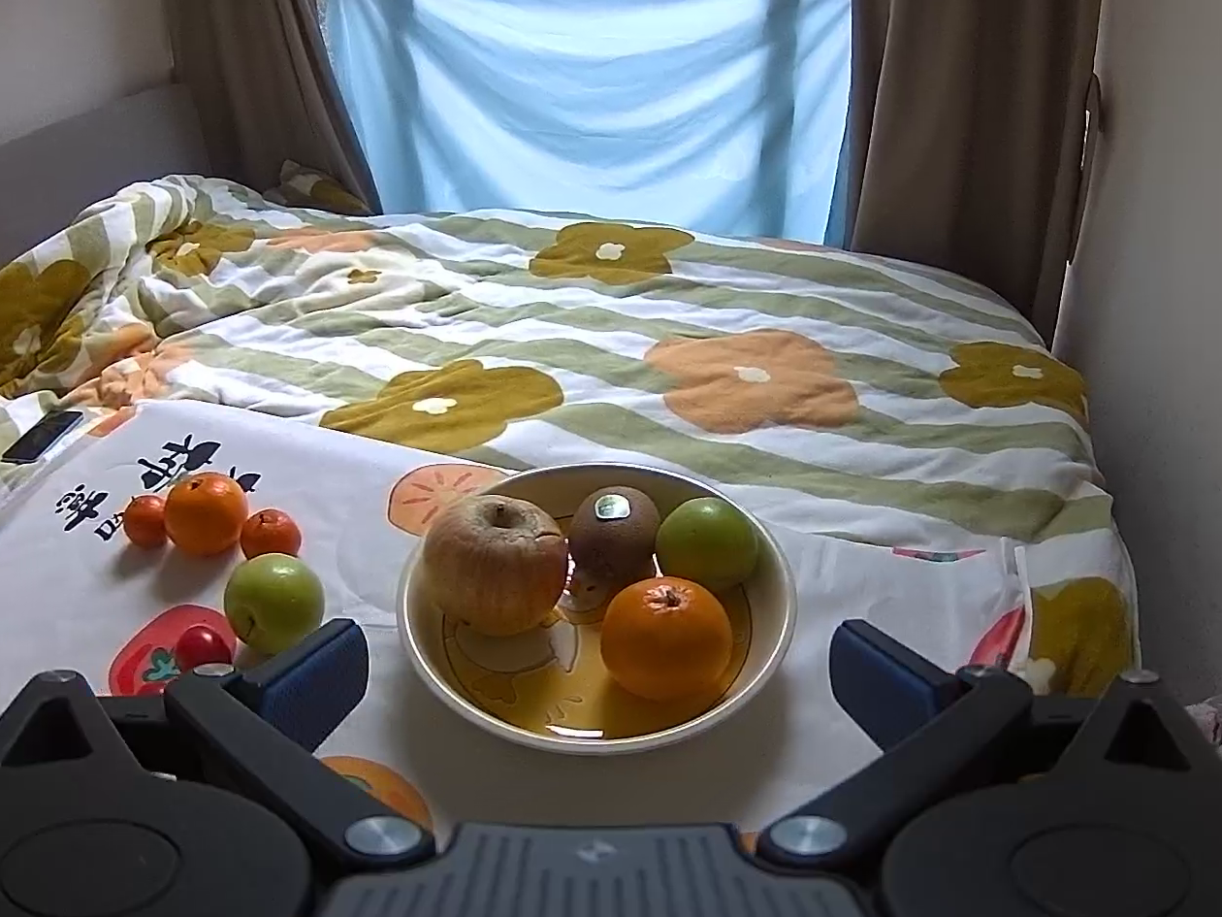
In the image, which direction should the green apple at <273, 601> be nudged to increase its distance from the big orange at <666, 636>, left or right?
left
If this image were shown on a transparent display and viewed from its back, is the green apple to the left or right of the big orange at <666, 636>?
right
